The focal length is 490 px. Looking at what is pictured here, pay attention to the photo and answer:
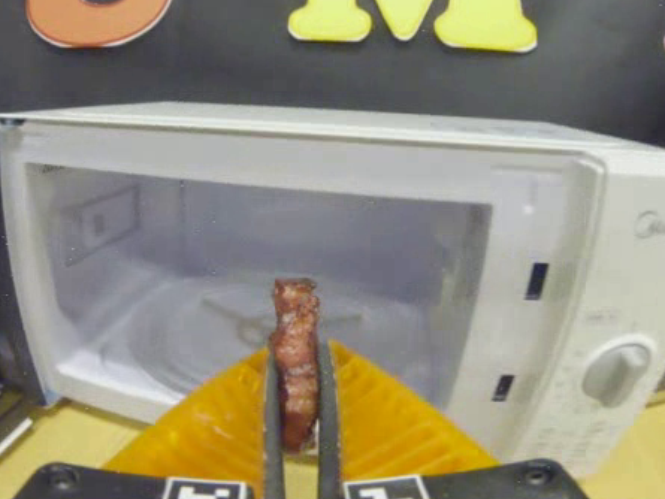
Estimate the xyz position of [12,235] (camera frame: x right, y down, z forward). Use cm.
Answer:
(-19.5, -0.1, 24.6)

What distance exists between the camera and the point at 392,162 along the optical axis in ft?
0.70

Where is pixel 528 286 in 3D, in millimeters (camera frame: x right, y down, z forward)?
(101, 25, 232)

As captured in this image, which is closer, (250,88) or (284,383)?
(284,383)

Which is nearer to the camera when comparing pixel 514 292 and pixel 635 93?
pixel 514 292

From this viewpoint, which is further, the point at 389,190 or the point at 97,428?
the point at 97,428

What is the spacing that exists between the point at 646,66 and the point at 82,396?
0.83 metres

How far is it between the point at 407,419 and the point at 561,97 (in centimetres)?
64.7

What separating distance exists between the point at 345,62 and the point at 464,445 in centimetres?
62.6

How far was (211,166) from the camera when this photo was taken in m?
0.22

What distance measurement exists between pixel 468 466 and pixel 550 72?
2.186 ft

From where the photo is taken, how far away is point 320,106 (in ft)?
2.11

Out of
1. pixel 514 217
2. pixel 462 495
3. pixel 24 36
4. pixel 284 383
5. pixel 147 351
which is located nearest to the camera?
pixel 462 495

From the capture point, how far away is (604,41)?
566 millimetres

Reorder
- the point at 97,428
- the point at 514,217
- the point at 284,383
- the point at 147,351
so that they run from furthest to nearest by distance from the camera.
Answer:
the point at 147,351 > the point at 97,428 > the point at 514,217 > the point at 284,383

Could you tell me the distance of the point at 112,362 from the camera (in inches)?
12.85

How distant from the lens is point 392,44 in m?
0.61

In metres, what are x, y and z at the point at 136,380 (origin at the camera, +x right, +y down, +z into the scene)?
(-0.137, 0.114, 0.316)

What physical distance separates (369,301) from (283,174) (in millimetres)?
301

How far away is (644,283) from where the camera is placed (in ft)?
0.66

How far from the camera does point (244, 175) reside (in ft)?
0.73

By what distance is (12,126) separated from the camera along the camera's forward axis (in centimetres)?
22.4

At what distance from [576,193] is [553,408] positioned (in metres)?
0.13
